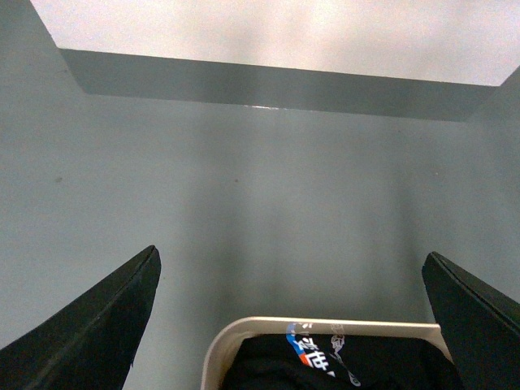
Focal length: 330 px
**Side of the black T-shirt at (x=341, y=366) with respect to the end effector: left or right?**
right

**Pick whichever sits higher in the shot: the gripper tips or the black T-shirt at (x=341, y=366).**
the gripper tips

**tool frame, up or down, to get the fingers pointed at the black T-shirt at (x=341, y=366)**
down

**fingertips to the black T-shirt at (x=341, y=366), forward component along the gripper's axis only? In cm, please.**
19.0

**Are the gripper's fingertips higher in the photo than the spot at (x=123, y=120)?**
no

